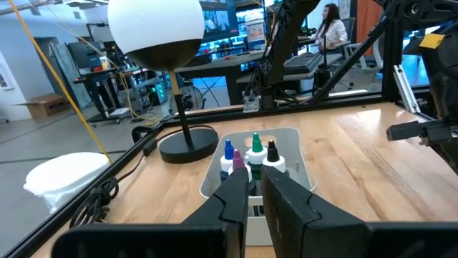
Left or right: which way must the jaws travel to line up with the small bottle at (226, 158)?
For alignment with the small bottle at (226, 158), the direction of travel is left.
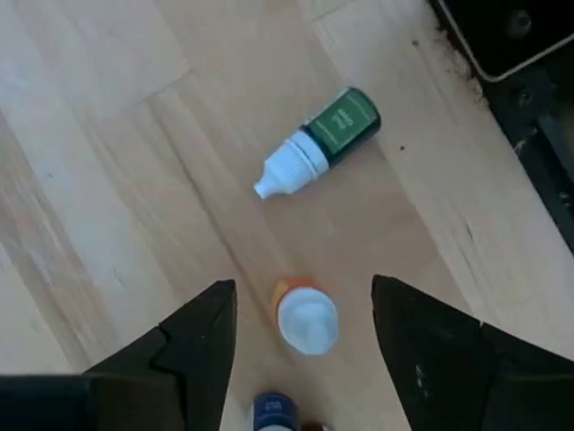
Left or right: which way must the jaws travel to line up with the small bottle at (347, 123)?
For alignment with the small bottle at (347, 123), the direction of travel is right.
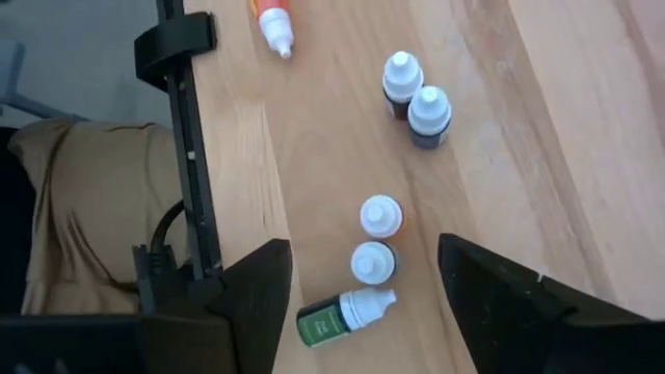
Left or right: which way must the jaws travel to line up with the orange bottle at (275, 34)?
For alignment with the orange bottle at (275, 34), the direction of travel is left.
